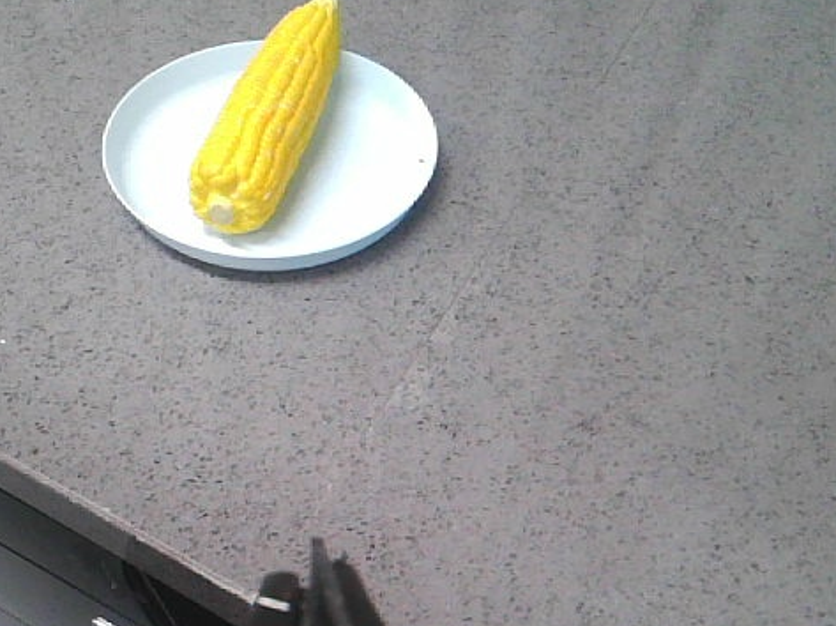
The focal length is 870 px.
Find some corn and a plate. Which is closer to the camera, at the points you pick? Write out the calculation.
Corn: at (246, 161), depth ≈ 42.9 cm
Plate: at (368, 163), depth ≈ 49.6 cm
Comparison: 42.9 < 49.6
Closer: corn
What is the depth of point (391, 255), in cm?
45.7
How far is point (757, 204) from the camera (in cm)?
48.0
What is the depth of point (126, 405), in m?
0.40
